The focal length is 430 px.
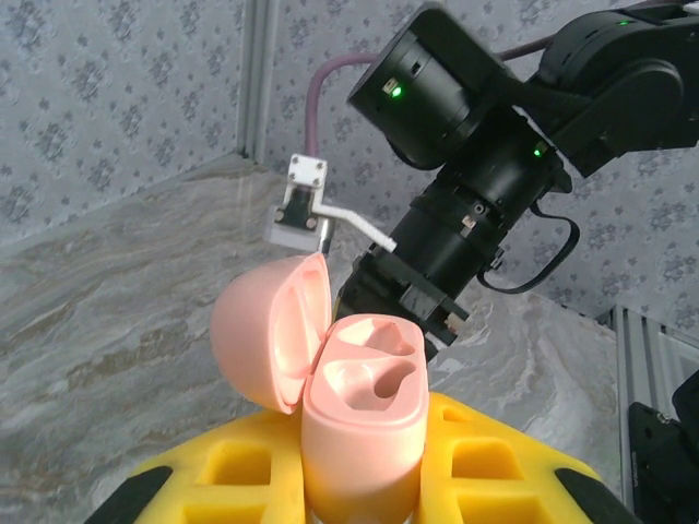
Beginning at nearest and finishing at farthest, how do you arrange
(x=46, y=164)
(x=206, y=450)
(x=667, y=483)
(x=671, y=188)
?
1. (x=206, y=450)
2. (x=667, y=483)
3. (x=46, y=164)
4. (x=671, y=188)

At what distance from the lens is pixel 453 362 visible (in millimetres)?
517

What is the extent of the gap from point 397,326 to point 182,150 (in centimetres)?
73.2

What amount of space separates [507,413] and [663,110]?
1.201ft

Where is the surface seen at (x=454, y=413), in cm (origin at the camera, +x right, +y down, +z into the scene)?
(1.9, 2.8, 8.0)

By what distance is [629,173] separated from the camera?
604 millimetres

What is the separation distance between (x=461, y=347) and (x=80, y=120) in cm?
56.4

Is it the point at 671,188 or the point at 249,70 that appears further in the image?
the point at 249,70

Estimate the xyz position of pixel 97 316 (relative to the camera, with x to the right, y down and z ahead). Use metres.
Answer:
(-0.275, 0.057, 0.454)

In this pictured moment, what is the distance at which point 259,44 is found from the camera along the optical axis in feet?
2.455

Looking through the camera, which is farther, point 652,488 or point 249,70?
point 249,70

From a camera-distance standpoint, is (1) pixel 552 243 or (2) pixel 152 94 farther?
(1) pixel 552 243

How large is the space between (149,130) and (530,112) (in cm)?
59.8

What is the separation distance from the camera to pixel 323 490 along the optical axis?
0.065 meters

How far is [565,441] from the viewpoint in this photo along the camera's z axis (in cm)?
46.1

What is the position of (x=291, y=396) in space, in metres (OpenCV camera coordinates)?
(-0.010, 0.021, 0.067)

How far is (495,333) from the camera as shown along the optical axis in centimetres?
57.5

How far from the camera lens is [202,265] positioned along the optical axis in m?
0.552

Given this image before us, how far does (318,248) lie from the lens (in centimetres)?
24.7

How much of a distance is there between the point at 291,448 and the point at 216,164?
2.575 ft

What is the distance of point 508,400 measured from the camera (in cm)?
49.0

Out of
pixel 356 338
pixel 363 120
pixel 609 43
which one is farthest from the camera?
pixel 363 120

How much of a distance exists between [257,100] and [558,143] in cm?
70.6
